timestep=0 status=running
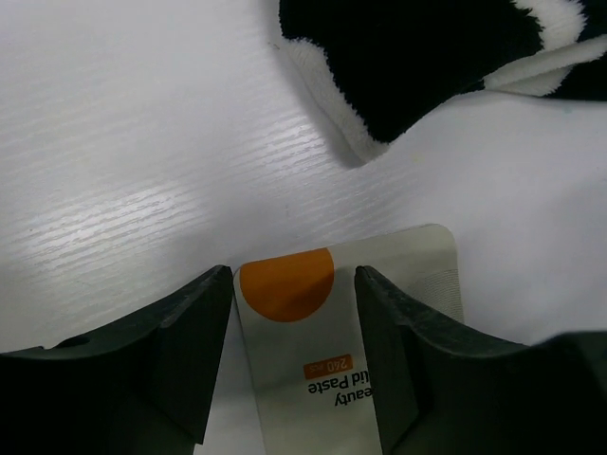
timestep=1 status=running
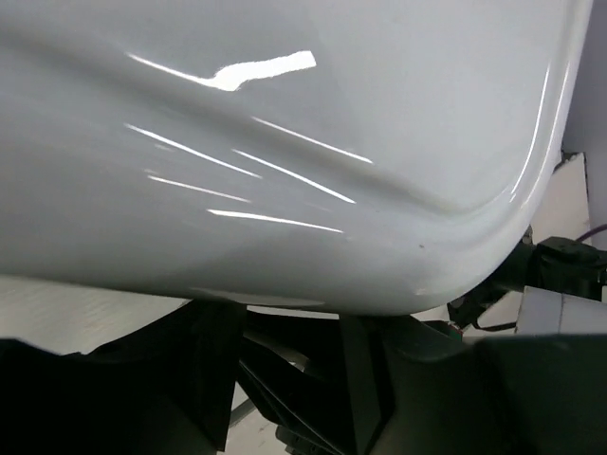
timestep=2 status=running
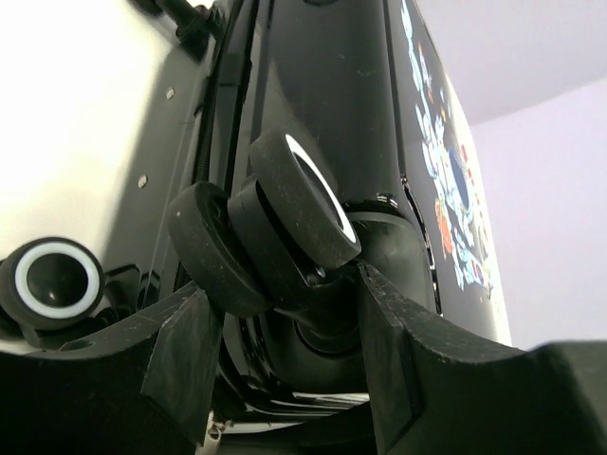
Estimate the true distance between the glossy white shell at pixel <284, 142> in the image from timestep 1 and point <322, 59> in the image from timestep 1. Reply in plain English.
~1.9cm
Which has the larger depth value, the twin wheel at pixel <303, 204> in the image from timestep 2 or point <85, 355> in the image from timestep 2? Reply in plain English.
The twin wheel at pixel <303, 204> in the image from timestep 2 is the more distant one.
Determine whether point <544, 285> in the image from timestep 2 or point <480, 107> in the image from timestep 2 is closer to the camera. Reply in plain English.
Point <544, 285> in the image from timestep 2 sits closer.
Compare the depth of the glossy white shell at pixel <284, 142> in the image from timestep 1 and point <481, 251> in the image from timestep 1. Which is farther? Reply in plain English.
That's point <481, 251> in the image from timestep 1.
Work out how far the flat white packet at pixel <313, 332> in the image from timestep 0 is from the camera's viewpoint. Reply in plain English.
16.0cm or so.
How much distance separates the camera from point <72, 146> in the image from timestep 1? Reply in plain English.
Estimated at 6.1cm.
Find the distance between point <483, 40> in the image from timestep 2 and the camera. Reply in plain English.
That's 64.1cm.
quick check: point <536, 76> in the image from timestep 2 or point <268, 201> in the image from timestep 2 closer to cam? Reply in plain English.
That's point <268, 201> in the image from timestep 2.
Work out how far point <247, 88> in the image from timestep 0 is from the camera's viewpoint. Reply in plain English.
The depth is 14.8cm.
